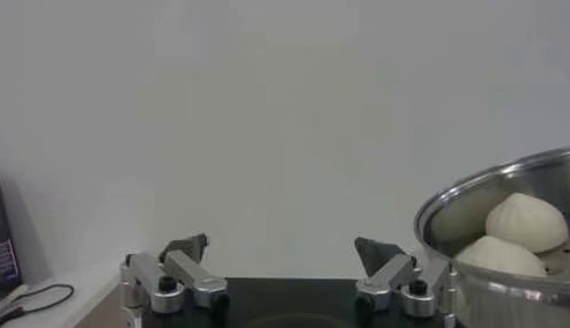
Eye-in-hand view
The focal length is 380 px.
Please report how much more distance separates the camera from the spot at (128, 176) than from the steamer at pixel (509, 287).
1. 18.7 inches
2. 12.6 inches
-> 1
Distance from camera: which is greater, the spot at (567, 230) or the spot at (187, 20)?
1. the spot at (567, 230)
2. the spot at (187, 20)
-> 2
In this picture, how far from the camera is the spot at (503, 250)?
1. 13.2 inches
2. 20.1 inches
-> 1
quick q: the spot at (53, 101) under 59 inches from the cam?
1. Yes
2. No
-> 1
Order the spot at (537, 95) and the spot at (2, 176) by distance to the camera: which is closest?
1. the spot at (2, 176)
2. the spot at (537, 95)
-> 2
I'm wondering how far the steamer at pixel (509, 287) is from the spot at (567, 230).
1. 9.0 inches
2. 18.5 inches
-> 1
